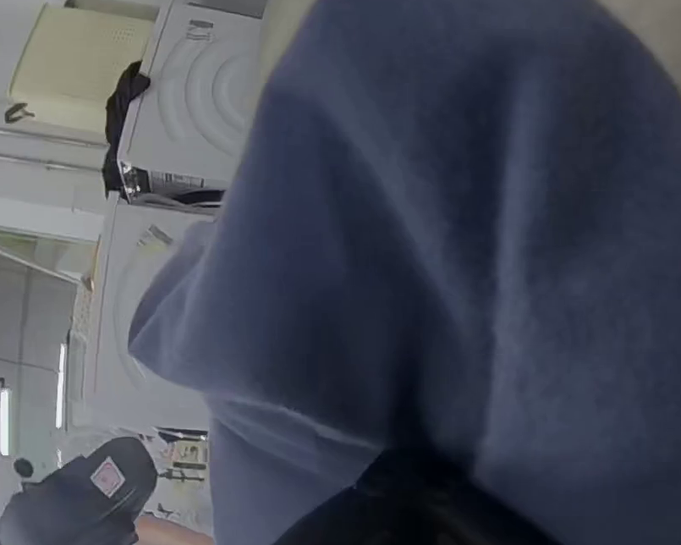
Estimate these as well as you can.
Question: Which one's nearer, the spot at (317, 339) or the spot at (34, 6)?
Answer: spot at (317, 339)

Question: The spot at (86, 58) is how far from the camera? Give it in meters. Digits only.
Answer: 1.39

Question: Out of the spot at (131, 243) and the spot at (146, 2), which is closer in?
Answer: spot at (131, 243)

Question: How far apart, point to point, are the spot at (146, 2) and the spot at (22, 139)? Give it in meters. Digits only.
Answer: 0.95

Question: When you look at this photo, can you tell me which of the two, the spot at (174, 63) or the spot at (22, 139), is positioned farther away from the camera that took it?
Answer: spot at (22, 139)

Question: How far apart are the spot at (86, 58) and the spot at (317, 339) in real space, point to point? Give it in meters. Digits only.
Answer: 1.72

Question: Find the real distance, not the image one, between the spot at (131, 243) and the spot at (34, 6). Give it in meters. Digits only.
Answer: 1.18

